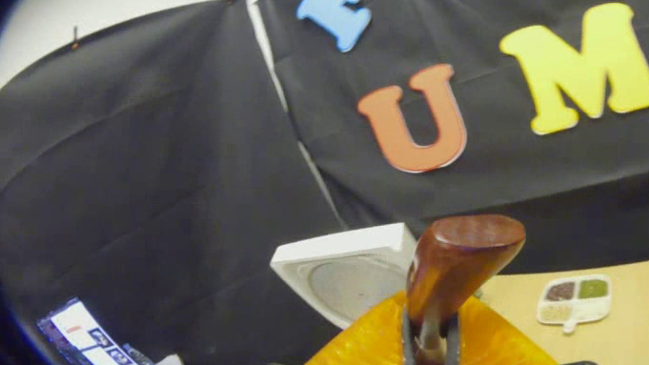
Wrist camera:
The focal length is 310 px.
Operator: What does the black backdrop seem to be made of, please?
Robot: It seems to be made of fabric.
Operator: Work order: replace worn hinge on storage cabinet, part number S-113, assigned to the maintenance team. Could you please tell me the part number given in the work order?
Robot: S-113
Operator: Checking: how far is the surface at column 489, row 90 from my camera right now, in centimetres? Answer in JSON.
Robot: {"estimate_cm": 63.9}
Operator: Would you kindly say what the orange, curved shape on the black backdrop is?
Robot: A letter U
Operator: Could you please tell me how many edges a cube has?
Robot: Twelve edges
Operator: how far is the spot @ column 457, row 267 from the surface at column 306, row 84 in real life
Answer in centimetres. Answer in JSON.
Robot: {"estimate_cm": 100.2}
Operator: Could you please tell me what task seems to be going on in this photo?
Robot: A gripper seems to be holding or moving something with a brown handle.
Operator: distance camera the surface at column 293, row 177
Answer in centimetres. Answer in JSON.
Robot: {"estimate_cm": 108.7}
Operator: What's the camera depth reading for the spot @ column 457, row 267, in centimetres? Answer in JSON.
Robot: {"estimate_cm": 7.3}
